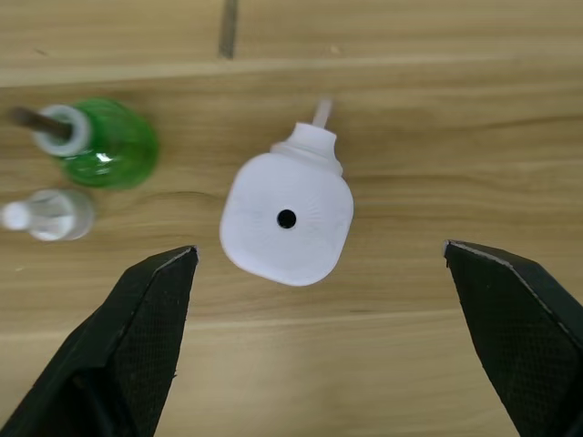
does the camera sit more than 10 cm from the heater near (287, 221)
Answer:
Yes.
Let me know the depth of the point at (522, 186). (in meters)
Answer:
0.206 m.
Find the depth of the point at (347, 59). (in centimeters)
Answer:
20.4 cm.
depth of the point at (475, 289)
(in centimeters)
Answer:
8.8 cm.
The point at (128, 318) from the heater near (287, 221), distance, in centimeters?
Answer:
9.7 cm.
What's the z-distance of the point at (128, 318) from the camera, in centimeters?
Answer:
6.2 cm.
